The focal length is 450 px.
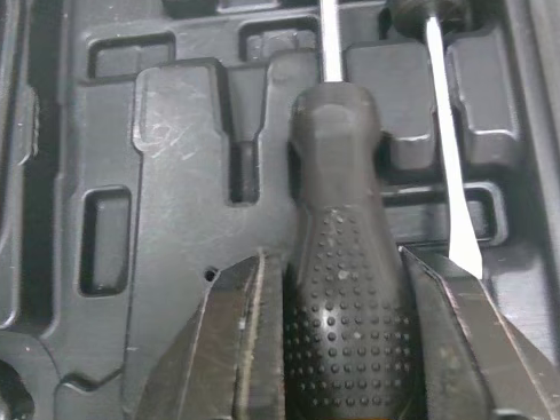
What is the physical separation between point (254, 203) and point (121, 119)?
0.054 m

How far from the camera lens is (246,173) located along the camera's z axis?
12.0cm

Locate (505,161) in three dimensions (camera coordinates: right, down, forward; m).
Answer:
(0.056, -0.012, 0.108)

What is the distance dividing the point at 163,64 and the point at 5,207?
5.6cm

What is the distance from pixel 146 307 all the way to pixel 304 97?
0.205 feet

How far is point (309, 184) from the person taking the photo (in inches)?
3.33

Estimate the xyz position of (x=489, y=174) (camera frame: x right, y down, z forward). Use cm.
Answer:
(5.3, -0.9, 11.1)

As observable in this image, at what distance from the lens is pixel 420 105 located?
0.113m

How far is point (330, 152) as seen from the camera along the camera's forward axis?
8.5cm

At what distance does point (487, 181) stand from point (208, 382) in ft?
0.286

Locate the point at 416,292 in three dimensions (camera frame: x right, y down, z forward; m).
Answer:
(0.024, 0.014, 0.077)

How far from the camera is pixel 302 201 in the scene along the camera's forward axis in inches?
3.35

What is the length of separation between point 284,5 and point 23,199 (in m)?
0.093

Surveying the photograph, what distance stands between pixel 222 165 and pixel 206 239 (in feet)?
0.065

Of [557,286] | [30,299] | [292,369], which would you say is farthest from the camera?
[30,299]

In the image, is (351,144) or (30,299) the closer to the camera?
(351,144)

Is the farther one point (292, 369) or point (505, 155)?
point (505, 155)

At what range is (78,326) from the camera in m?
0.122

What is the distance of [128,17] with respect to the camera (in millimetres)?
149

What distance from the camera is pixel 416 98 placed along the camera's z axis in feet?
0.372

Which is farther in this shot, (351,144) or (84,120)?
(84,120)

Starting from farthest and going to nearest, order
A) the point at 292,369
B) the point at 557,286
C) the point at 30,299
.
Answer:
the point at 30,299 → the point at 557,286 → the point at 292,369

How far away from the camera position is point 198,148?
0.120 metres
